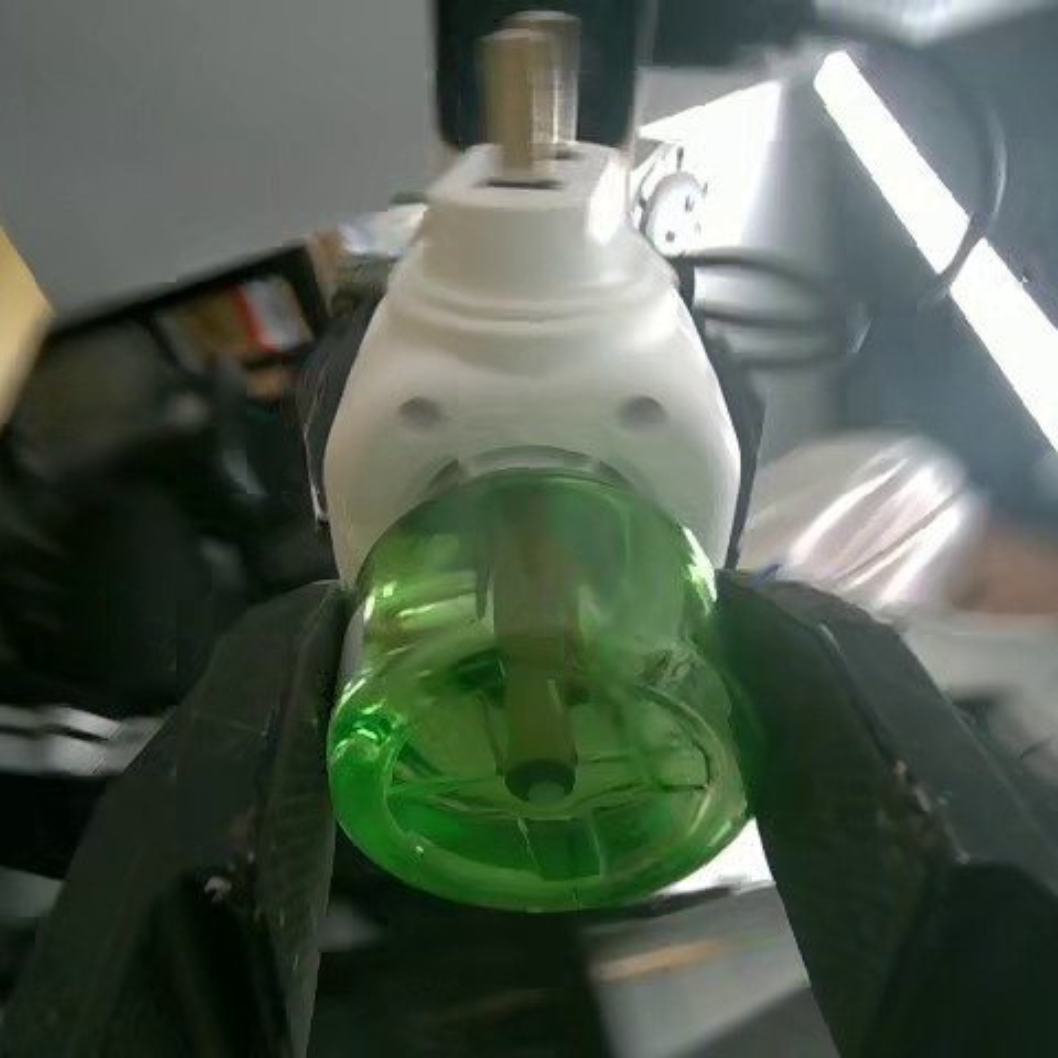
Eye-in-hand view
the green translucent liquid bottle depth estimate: 78 mm
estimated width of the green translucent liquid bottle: 39 mm
